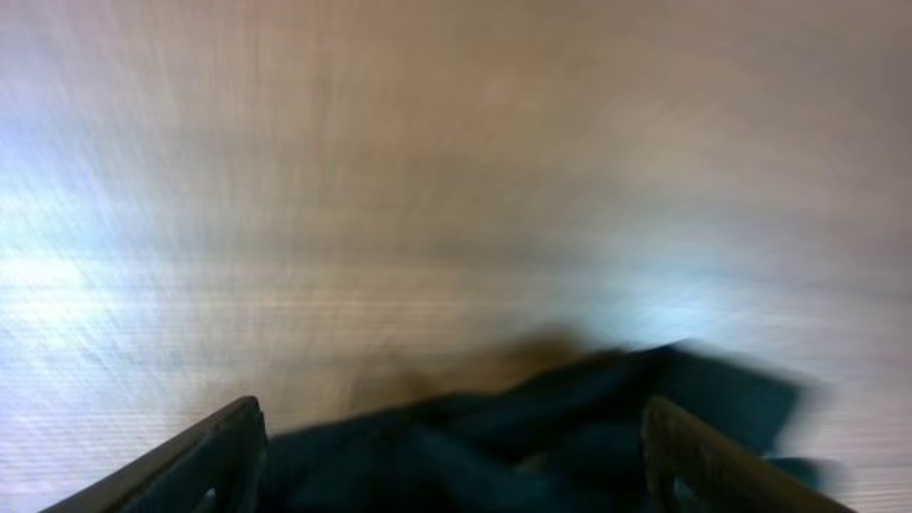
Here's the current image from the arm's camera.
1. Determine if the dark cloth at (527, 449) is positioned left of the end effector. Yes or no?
No.
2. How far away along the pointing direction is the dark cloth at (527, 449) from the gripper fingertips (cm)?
Something like 7.6 cm.
